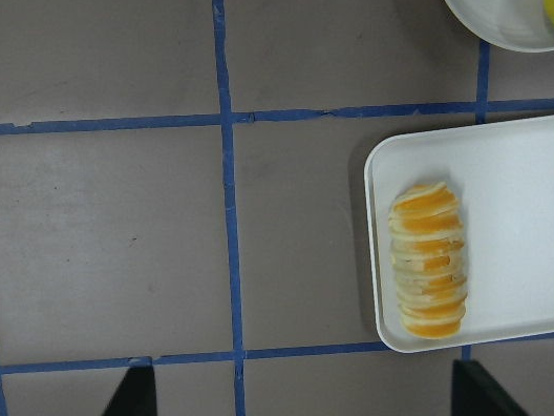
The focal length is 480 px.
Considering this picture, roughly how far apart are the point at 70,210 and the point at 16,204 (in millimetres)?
50

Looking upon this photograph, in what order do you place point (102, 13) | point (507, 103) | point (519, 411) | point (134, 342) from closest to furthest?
point (519, 411) → point (102, 13) → point (507, 103) → point (134, 342)

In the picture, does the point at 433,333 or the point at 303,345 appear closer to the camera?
the point at 433,333

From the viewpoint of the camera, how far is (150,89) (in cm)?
42.8

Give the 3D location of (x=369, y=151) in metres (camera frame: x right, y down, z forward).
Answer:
(0.087, -0.053, 0.456)

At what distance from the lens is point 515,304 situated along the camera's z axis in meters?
0.503

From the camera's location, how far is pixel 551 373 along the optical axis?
0.528 m

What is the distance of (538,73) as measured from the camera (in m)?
0.448

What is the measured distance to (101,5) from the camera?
0.408m

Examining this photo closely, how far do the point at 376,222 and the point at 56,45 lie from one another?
0.332 m

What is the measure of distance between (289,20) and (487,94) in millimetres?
195

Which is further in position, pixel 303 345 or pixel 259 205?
pixel 303 345

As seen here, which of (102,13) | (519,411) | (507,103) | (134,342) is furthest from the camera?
(134,342)

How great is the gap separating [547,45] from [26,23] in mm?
452

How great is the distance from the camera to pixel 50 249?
45.8cm

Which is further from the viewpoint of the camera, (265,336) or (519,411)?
(265,336)

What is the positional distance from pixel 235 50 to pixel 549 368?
46.2cm

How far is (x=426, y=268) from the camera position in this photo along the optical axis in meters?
0.444

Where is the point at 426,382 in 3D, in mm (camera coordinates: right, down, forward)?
(158, 185, 520)

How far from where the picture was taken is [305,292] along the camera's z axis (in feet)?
1.596

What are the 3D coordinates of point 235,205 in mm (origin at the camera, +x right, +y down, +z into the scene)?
(-39, -3, 459)

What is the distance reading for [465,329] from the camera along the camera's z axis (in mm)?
506

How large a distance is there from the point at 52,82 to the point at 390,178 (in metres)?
0.319
